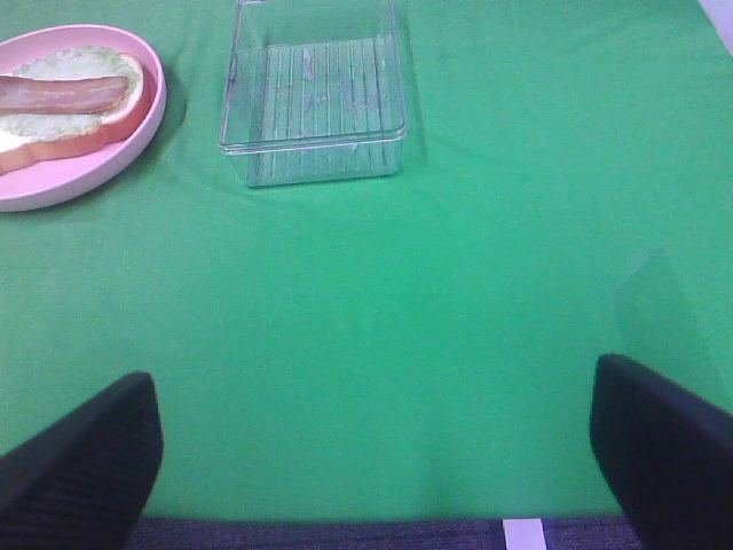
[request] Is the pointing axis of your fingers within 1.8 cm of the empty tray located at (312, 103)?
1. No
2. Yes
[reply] 1
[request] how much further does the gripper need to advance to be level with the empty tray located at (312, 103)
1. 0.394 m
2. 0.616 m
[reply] 1
